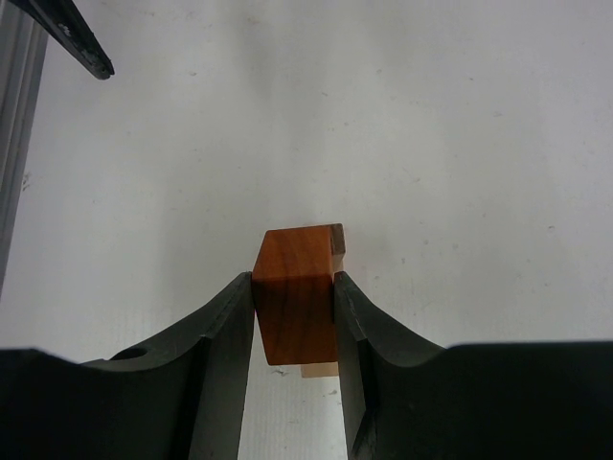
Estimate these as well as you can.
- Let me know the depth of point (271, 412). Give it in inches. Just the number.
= 8.8
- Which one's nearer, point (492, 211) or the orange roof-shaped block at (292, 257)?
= orange roof-shaped block at (292, 257)
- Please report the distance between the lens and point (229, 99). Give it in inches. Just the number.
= 10.8
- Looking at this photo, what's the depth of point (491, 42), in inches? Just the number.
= 11.2
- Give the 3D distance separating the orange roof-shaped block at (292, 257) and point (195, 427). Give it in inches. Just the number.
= 3.3
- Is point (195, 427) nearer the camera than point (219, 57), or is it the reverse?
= point (195, 427)
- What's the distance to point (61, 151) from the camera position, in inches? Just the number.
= 10.5
